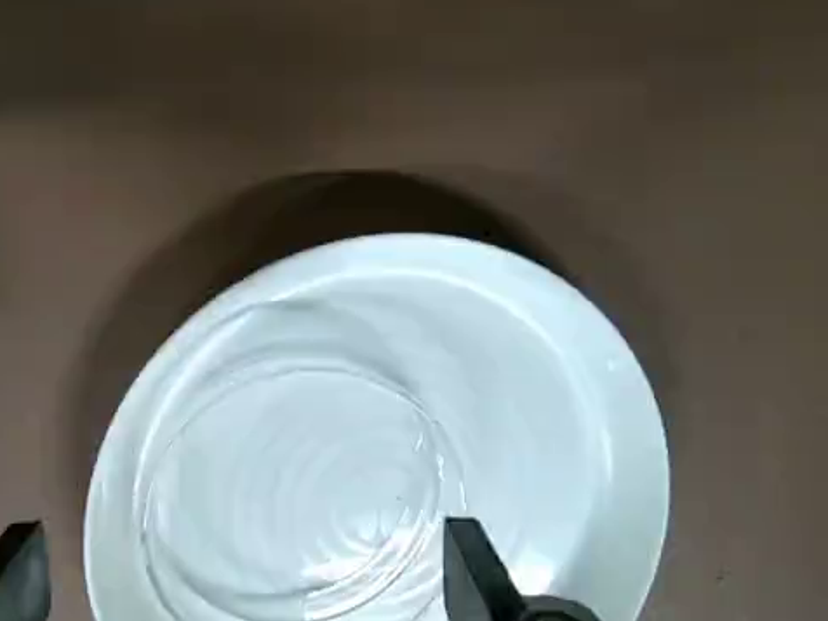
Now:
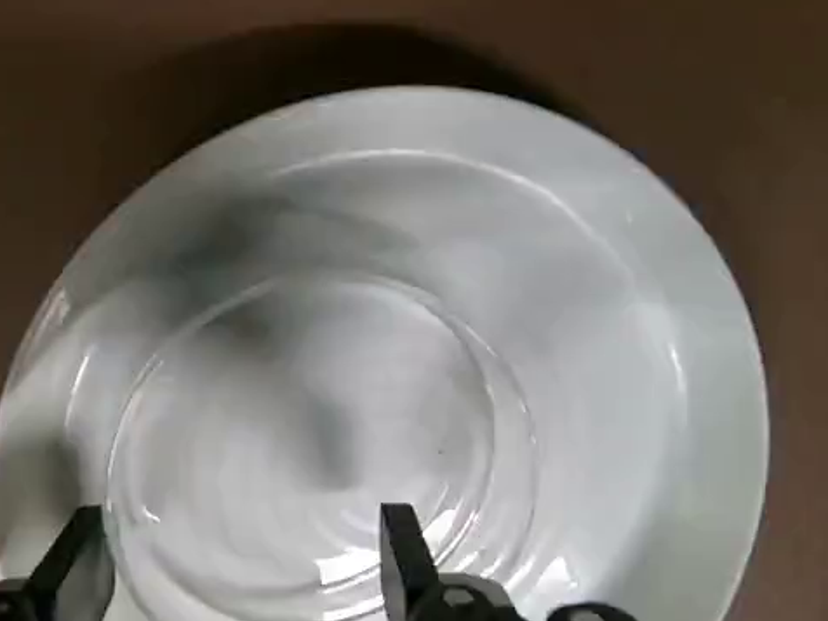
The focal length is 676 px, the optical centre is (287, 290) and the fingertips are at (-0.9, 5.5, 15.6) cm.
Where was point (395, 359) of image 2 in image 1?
[370, 429]
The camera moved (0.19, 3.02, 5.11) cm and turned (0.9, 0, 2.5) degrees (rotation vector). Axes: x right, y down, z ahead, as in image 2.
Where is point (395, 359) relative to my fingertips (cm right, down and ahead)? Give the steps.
In image 1: (370, 429)
Lens distortion: small
Corrected for the turn = (370, 429) rotated by (-0.9, 0, -2.5) degrees = (377, 436)
Disparity in y = 436 − 359 = 77 px
Pixels from centre = 436 − 290 = 146 px
Depth = (focal length × move down − pixels from centre × move ahead) ÷ disparity = (676 × 3.02 − 146 × 5.11) ÷ 77 = (2041.52 − 746.06) ÷ 77 = 1295.46 ÷ 77 = 16.8 cm
Right of the camera = (x − centre x) × depth ÷ focal length = (395 − 287) × 16.8 ÷ 676 = 2.7 cm
Down from the camera = (y − centre y) × depth ÷ focal length = (359 − 290) × 16.8 ÷ 676 = 1.7 cm
Offset = (right, down, depth) − fingertips = (2.7, 1.7, 16.8) − (-0.9, 5.5, 15.6) = (3.6, -3.8, 1.2) cm
Between the fingers? no
